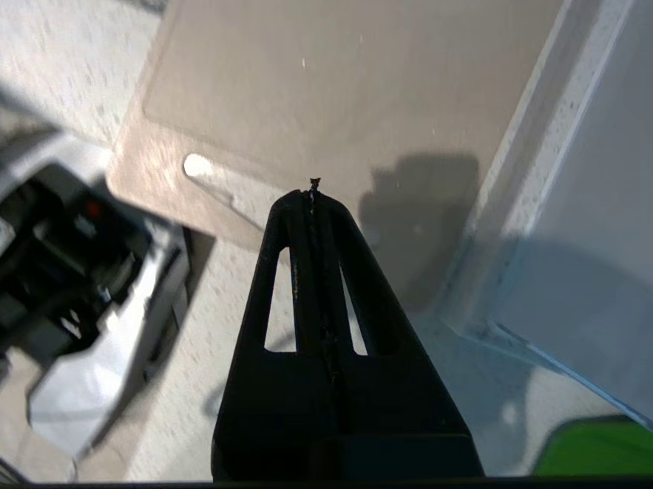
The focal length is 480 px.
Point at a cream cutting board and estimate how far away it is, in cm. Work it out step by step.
Pixel: (349, 67)
Edge pixels: (169, 5), (506, 140)
Size in the image = √((506 - 169)² + (140 - 5)²) = 363 px
Real size ≈ 24.5 cm
Depth = focal length × real size / size in the image = 480 × 24.5 / 363 = 32.4 cm
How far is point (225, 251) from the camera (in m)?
0.344
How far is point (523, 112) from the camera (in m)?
0.310
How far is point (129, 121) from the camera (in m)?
0.337
